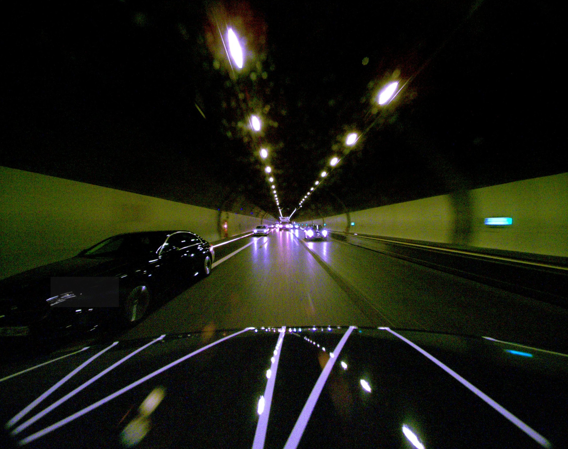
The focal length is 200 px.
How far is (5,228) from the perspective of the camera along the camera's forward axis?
4951 millimetres

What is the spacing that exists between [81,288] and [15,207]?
15.7 ft

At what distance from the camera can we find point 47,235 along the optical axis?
5807 mm

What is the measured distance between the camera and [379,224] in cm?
2124

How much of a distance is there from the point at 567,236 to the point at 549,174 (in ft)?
7.39

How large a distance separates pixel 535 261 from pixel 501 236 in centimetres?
289

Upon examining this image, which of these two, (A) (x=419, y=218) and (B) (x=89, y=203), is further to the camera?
(A) (x=419, y=218)

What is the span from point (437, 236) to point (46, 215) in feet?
59.9

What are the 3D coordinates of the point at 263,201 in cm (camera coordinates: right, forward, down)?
(-409, 4120, -463)

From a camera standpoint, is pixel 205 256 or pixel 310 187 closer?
pixel 205 256

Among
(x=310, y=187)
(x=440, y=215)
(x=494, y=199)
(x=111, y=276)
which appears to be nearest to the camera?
(x=111, y=276)

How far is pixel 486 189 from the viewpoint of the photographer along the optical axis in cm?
967

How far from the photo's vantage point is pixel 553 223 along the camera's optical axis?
7.44 m

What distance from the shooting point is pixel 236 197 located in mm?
23833

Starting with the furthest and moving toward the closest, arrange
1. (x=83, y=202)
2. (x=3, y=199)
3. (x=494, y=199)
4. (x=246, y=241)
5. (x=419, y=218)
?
(x=246, y=241)
(x=419, y=218)
(x=494, y=199)
(x=83, y=202)
(x=3, y=199)

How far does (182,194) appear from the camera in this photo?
41.6ft

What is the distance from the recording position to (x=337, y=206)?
3496 centimetres

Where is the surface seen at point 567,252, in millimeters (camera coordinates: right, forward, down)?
(9894, 6982, 964)

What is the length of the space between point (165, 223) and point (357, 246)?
1160cm

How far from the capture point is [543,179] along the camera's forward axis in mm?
7527

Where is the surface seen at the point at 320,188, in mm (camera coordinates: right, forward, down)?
(5906, 32000, -5791)

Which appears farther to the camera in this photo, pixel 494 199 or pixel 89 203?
pixel 494 199

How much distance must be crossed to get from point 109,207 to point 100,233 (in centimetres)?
106
